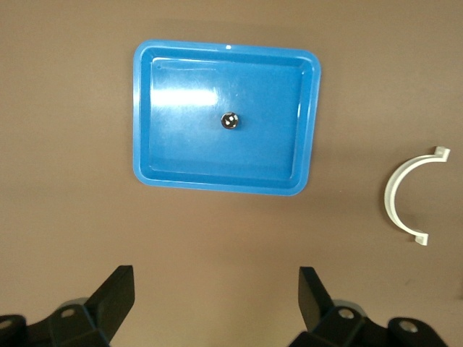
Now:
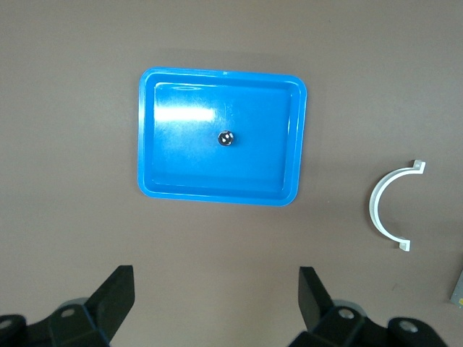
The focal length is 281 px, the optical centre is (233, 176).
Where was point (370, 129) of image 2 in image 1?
[389, 111]
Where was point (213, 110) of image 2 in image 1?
[215, 89]
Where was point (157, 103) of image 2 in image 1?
[154, 81]
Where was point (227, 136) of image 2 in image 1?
[231, 118]
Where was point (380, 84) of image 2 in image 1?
[403, 61]
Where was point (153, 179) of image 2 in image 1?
[150, 165]
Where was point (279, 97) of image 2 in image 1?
[289, 75]
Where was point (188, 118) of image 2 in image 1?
[188, 98]
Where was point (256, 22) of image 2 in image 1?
out of view
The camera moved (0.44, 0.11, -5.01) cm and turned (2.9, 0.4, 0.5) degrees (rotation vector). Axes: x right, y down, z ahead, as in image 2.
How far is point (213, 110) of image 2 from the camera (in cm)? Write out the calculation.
Same point in image 1: (215, 89)
Lens distortion: small
Without the rotation = (215, 89) rotated by (-2.9, -0.4, -0.5) degrees = (213, 104)
Parallax in y = 104 - 110 = -6 px, too small to triangulate
Estimated depth ≈ 58.5 cm
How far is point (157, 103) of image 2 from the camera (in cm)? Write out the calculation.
Same point in image 1: (154, 81)
Lens distortion: small
Without the rotation = (154, 81) rotated by (-2.9, -0.4, -0.5) degrees = (152, 97)
Parallax in y = 97 - 103 = -6 px, too small to triangulate
Estimated depth ≈ 58.3 cm
